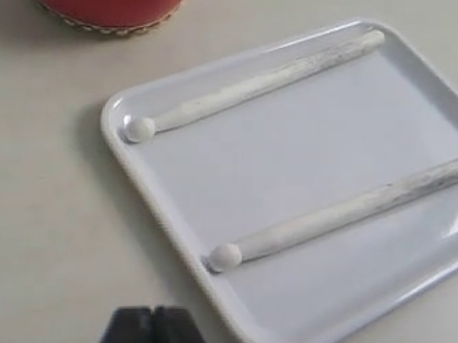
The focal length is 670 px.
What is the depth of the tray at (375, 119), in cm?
45.7
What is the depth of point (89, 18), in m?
0.449
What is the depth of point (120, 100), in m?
0.424
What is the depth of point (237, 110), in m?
0.450
